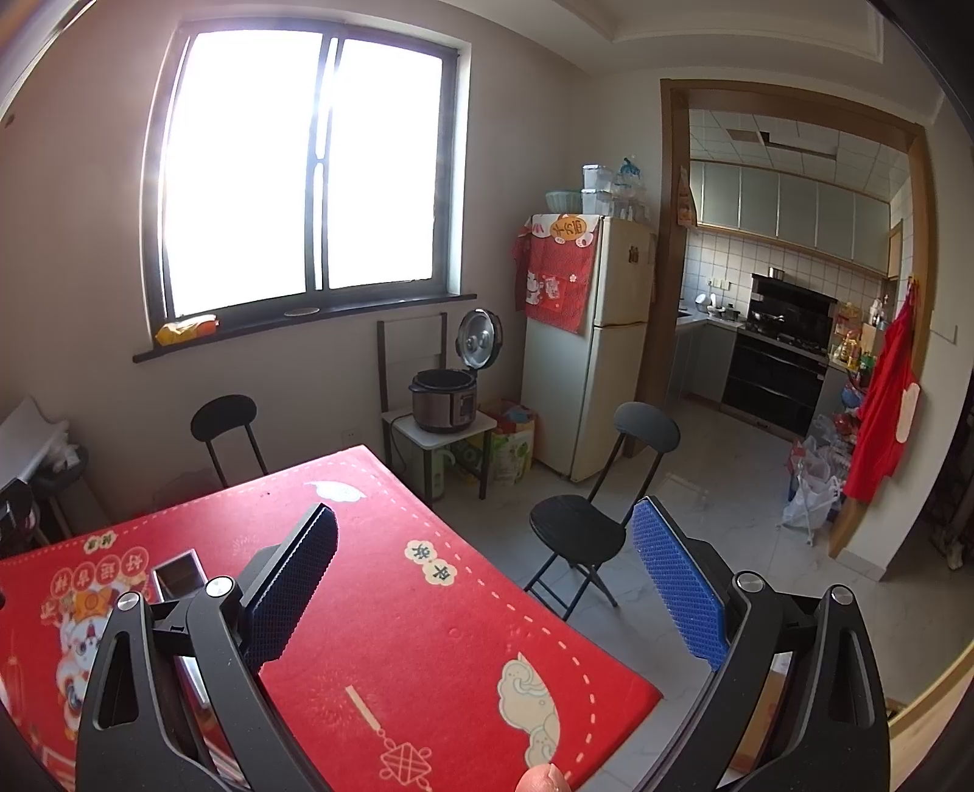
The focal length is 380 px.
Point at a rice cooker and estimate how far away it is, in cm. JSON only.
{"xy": [444, 394], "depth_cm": 146.1}
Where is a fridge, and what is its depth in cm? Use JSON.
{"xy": [576, 375], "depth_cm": 178.5}
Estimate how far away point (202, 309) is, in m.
1.150
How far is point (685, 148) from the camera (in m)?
1.526
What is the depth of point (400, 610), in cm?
47.0
